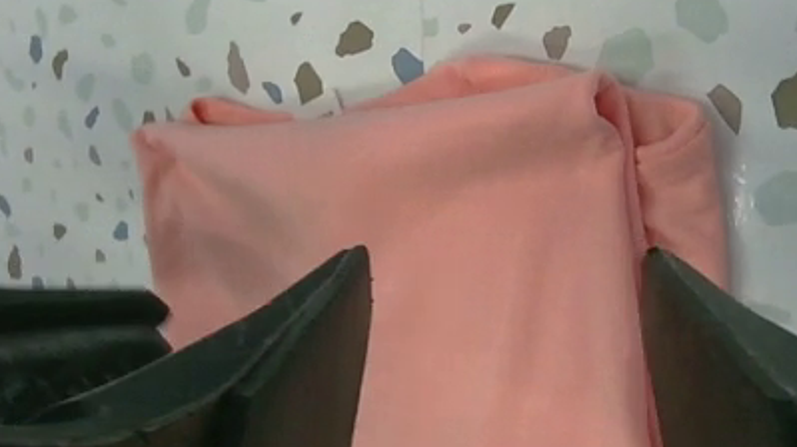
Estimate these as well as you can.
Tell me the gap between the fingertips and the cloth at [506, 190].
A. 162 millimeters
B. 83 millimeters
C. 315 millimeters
B
